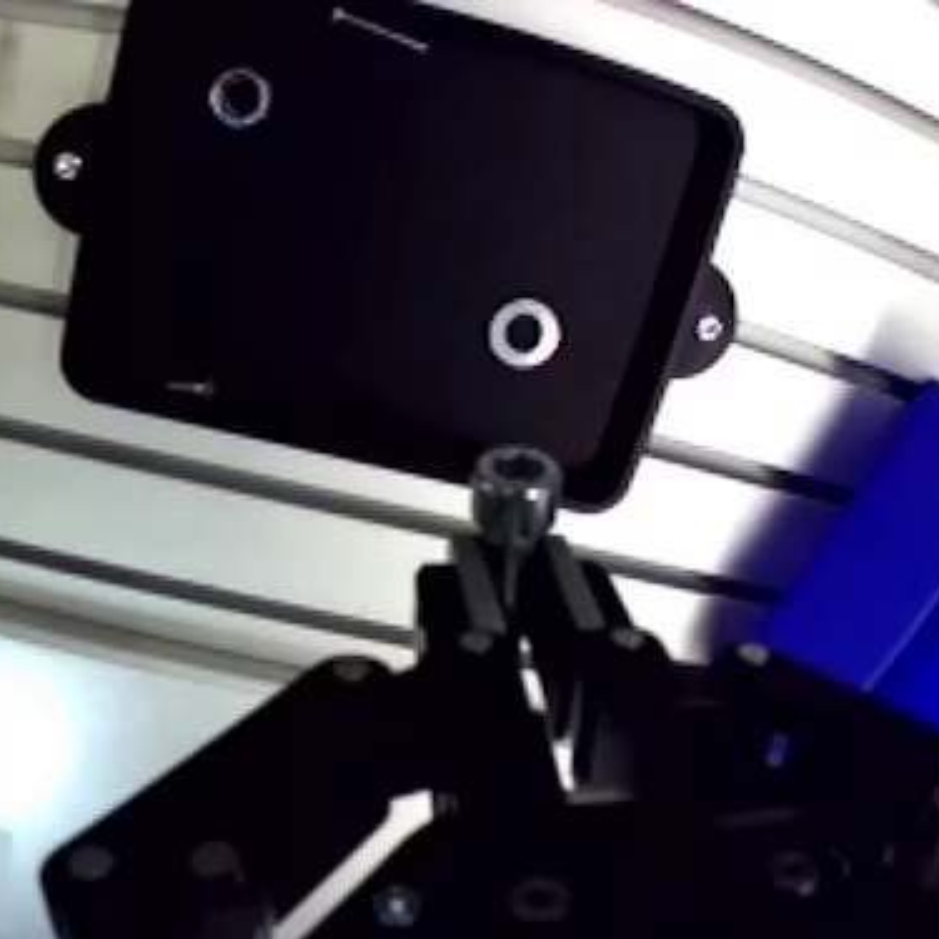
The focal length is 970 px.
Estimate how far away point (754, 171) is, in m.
0.30
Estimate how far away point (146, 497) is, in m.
0.35
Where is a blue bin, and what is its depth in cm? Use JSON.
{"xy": [920, 584], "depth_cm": 29.0}
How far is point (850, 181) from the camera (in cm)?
29.7
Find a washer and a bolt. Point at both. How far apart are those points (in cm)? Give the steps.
Washer: pixel (527, 309), depth ~ 31.2 cm
Bolt: pixel (66, 164), depth ~ 28.8 cm
Difference across the image ~ 15.6 cm
Depth difference = 31.2 - 28.8 = 2.4 cm
Straight-line distance = sqrt(difference across the image**2 + depth difference**2) = sqrt(15.6**2 + 2.4**2) = 15.8 cm
